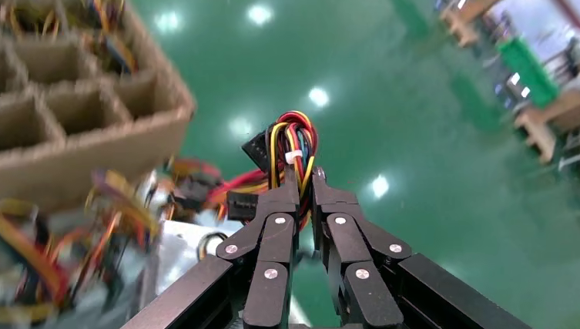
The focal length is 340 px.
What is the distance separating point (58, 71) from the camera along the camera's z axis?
1.625 feet

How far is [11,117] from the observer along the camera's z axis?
0.41 meters

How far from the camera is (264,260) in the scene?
0.10m

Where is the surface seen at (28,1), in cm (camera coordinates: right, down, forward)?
(-36.1, -22.6, 45.8)

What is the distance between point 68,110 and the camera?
0.46 metres

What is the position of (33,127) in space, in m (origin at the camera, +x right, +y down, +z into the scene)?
(-0.347, -0.050, 0.442)

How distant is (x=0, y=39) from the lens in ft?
1.40

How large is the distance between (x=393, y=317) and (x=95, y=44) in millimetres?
570

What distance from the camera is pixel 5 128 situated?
1.363ft

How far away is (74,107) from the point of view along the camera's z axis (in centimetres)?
46.4

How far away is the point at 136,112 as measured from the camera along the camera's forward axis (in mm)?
558

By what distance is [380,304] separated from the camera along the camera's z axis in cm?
7.9

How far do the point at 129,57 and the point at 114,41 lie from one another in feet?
0.10

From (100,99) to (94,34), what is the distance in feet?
0.36

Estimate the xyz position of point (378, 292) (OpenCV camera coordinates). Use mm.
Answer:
(22, 32, 83)
